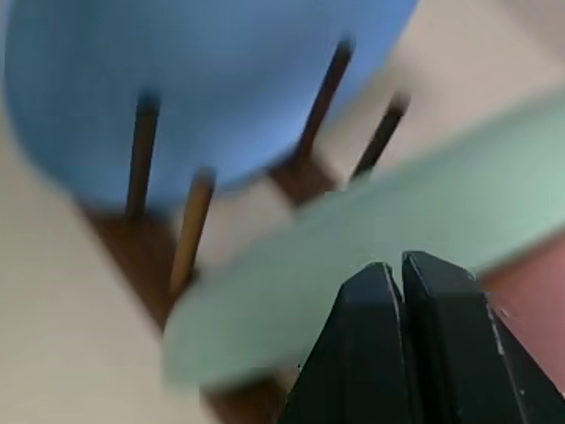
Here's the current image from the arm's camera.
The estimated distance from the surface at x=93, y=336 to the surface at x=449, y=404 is 24 cm.
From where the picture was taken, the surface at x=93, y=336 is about 27 cm away.
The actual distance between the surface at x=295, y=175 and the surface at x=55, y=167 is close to 13 cm.
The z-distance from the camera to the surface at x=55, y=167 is 24 cm.
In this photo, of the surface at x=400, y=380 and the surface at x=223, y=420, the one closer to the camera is the surface at x=400, y=380.
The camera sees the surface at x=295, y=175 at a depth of 34 cm.
